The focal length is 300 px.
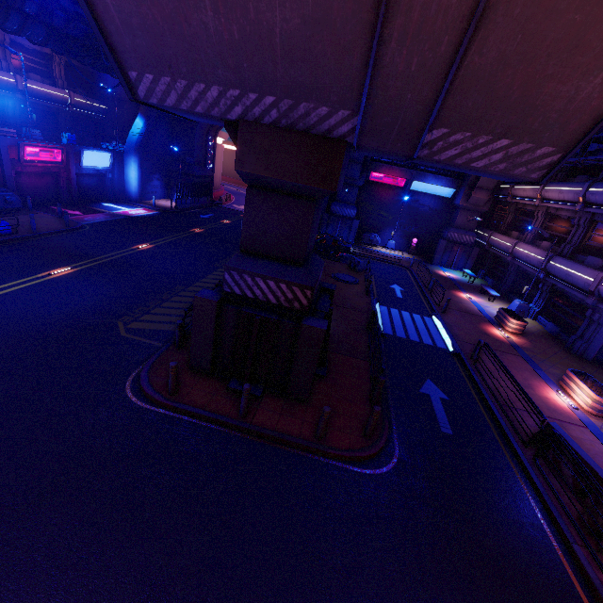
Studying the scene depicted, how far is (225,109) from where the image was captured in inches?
286

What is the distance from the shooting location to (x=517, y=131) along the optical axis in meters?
5.98

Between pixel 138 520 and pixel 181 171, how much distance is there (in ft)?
124

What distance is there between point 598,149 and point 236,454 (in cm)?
2235

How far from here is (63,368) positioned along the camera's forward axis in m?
9.12

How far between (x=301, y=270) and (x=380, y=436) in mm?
5411

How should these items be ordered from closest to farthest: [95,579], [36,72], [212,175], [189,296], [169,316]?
[95,579]
[169,316]
[189,296]
[36,72]
[212,175]

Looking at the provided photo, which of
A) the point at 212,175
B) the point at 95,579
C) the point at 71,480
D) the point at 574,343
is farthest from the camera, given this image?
the point at 212,175

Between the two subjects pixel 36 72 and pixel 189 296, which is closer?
pixel 189 296

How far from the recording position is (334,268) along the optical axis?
24156mm

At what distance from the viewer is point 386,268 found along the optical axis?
27969mm

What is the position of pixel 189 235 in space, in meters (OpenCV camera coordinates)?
(-9.37, -5.58, 25.31)

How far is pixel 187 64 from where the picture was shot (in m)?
6.52

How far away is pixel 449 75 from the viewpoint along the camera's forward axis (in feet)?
17.6

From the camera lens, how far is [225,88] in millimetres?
6773

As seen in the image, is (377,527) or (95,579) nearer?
(95,579)

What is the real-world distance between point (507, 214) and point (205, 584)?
3499 centimetres

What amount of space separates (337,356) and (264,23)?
10.3 metres

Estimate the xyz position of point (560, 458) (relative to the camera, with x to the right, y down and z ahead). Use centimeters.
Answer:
(772, 468, 900)

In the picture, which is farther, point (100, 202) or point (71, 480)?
point (100, 202)

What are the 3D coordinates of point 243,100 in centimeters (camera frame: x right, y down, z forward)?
(-133, -462, 693)

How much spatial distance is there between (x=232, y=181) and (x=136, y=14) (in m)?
74.8

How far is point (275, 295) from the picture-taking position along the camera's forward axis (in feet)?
29.4
